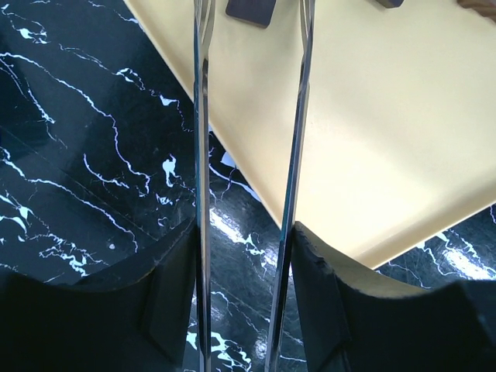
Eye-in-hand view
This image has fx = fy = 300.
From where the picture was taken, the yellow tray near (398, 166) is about 212 mm away.
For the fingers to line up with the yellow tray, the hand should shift 107 mm right.
